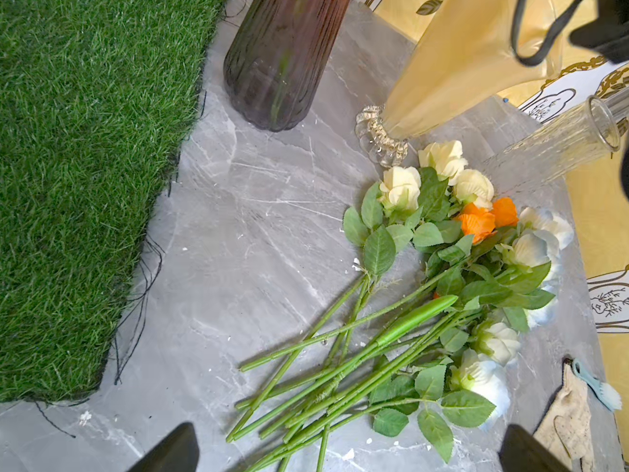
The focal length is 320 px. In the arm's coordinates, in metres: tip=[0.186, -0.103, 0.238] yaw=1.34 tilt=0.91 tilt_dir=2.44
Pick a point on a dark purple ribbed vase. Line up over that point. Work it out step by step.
Dark purple ribbed vase: at (280, 52)
Going straight down, the gripper lands at: (212, 395)
Gap right in the image ≈ 0.014 m
Gap up in the image ≈ 0.288 m
Image right, in the arm's axes = (cos(yaw), sin(yaw)) = (cos(1.34), sin(1.34)) = (0.229, 0.973)
Image up, in the arm's axes = (-sin(yaw), cos(yaw)) = (-0.973, 0.229)
Move = gap right × image right + gap up × image up = 0.014 × (0.229, 0.973) + 0.288 × (-0.973, 0.229) = (-0.277, 0.080) m
Goal = tip + move = (0.186, -0.103) + (-0.277, 0.080) = (-0.091, -0.023) m
Distance to move = √((-0.277)² + 0.080²) = 0.288 m
Lined up to begin with (within 0.02 m)? 0.288 ≥ 0.02, so no
